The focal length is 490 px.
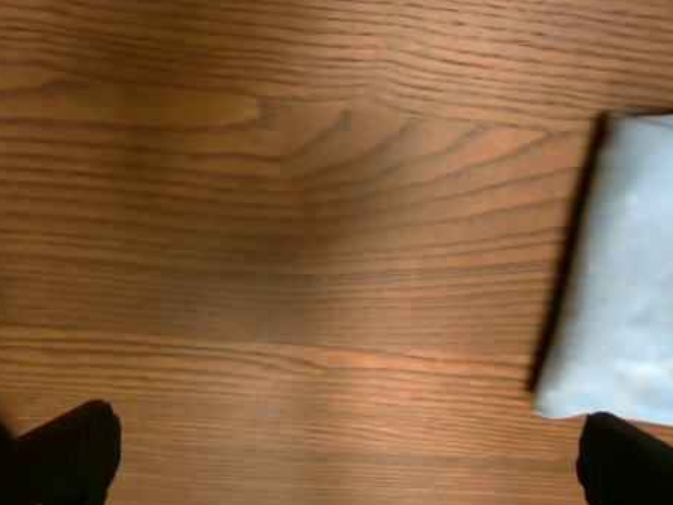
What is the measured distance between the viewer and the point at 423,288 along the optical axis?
0.245 metres

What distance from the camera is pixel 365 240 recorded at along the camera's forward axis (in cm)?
23.6

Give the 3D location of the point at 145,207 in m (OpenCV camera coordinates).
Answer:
(-0.089, -0.021, 0.228)

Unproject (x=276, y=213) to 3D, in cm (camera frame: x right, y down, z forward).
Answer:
(-2.8, -1.8, 23.0)

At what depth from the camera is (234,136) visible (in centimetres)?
21.7

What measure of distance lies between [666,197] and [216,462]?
282 mm

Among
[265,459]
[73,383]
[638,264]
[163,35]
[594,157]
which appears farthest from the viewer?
[265,459]

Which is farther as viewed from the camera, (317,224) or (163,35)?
(317,224)

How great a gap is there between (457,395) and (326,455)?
3.35 inches

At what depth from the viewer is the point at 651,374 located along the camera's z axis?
0.878ft

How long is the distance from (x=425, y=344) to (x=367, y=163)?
0.103 m

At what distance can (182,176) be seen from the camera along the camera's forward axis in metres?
0.223

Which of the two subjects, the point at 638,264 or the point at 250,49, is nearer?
the point at 250,49

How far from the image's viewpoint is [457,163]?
223 millimetres

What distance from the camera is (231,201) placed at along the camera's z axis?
22.8 centimetres

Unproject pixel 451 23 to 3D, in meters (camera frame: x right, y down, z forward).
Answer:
(0.049, -0.096, 0.201)

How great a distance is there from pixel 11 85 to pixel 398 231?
18.0cm

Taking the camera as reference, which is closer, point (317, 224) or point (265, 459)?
point (317, 224)

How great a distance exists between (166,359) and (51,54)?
15.2 cm

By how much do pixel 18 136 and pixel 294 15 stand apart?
13.1 cm

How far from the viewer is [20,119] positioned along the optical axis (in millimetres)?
213

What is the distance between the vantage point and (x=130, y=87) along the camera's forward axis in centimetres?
20.9

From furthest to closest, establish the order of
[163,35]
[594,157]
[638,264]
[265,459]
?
[265,459] > [638,264] > [594,157] > [163,35]
